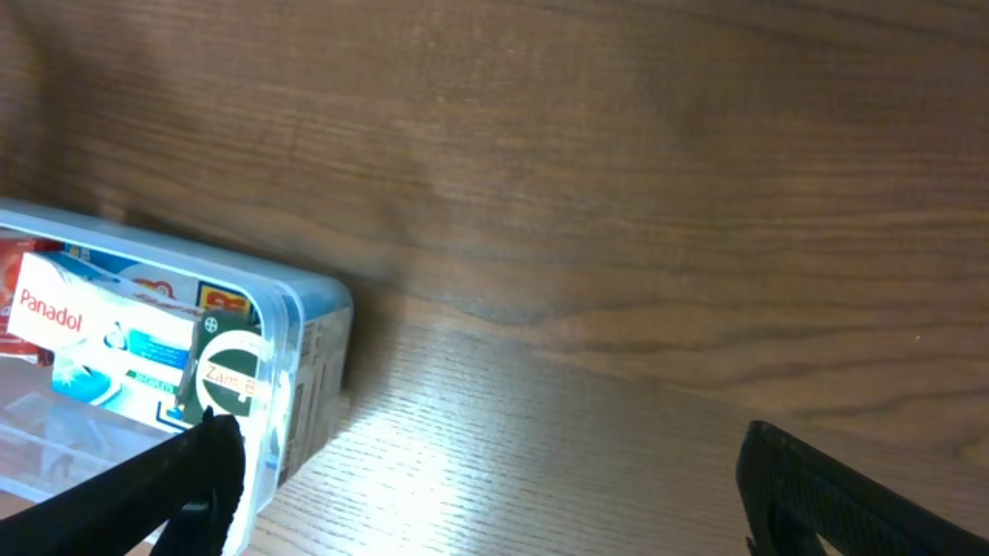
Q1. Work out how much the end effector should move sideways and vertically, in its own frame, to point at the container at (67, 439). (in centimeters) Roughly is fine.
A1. You'd move 27 cm left and 16 cm down.

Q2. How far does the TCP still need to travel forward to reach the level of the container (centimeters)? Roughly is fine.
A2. That'd be 17 cm.

